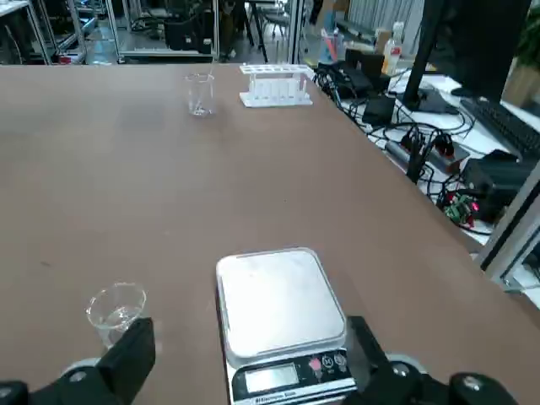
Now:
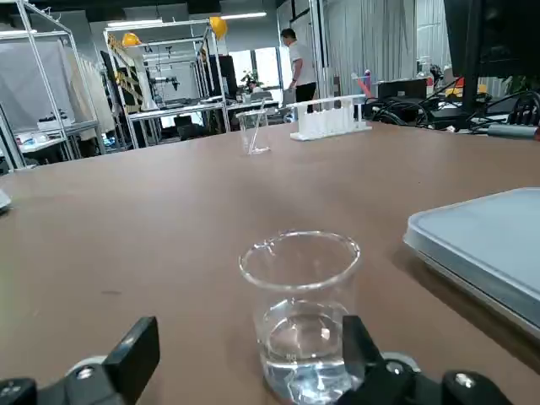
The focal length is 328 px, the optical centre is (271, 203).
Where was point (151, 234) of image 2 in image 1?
[83, 209]
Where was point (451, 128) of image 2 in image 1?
[369, 127]
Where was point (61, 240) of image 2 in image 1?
[17, 199]
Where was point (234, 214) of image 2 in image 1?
[146, 202]
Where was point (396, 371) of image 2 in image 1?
on the gripper
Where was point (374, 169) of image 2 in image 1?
[270, 171]
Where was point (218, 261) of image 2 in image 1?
[118, 249]
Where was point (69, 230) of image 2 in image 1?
[24, 188]
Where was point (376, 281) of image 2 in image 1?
[195, 287]
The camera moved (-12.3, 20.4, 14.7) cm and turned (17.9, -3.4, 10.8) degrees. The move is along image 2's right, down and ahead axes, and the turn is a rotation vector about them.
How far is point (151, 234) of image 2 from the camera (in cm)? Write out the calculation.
Match in image 1: (83, 209)
Lens distortion: small
With the camera's turn undone = (83, 209) rotated by (-17.9, 3.4, -10.8) degrees = (110, 349)
Disparity in y = 349 - 234 = 115 px
Pixels from centre = 349 - 203 = 146 px
Depth = (focal length · move down - pixels from centre · move ahead) / disparity = (328 · 20.4 - 146 · 14.7) / 115 = (6691.2 - 2146.2) / 115 = 4545 / 115 = 39.5 cm
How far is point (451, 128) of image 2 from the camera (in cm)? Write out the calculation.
Match in image 1: (369, 127)
Lens distortion: small
With the camera's turn undone = (369, 127) rotated by (-17.9, 3.4, -10.8) degrees = (381, 211)
Disparity in y = 211 - 128 = 83 px
Pixels from centre = 211 - 203 = 8 px
Depth = (focal length · move down - pixels from centre · move ahead) / disparity = (328 · 20.4 - 8 · 14.7) / 83 = (6691.2 - 117.6) / 83 = 6573.6 / 83 = 79.2 cm
